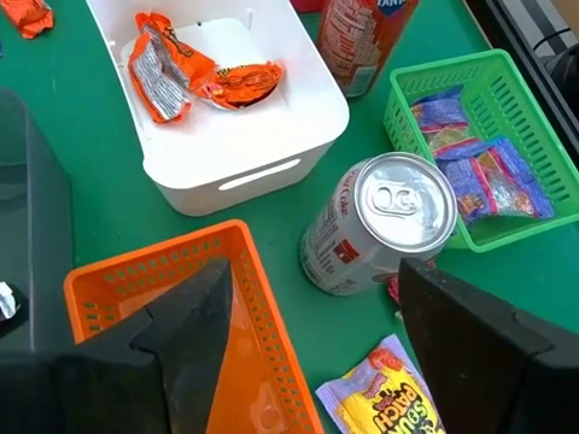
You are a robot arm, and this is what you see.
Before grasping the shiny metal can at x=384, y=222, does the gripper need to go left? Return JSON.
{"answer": false}

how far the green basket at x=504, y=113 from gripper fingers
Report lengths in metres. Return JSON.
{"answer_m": 0.312}

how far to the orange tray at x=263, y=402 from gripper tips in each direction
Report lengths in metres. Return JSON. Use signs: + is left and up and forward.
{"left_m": 0.019, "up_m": -0.157, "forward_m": 0.110}

